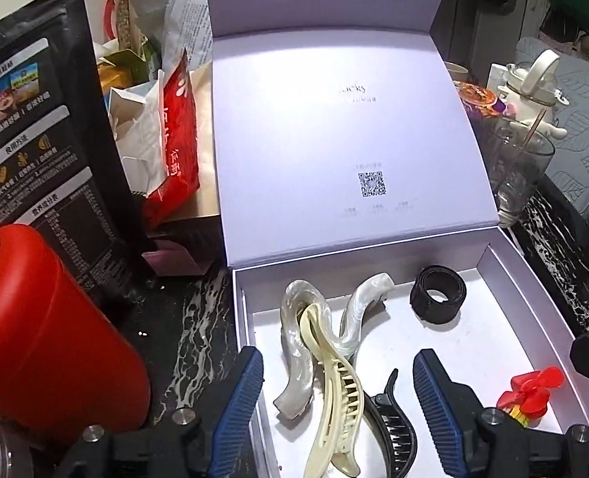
Straight-line distance, the surface at [513, 91] to the surface at [430, 258]: 319 millimeters.
Between the surface at [186, 329] and the surface at [97, 405], the one that lies farther from the camera is the surface at [186, 329].
The distance from the camera to the surface at [513, 91] exceeds that to the surface at [178, 220] by 99 millimeters.
The 3D distance between the surface at [97, 405] and the surface at [577, 305] comes to 419 millimeters.
From where the picture was taken, the surface at [577, 305] is about 230 millimeters away.
The picture puts the surface at [430, 258] at a depth of 245 millimeters.
Measured point to point, the surface at [186, 329] and the surface at [353, 256] are 150 millimeters apart.
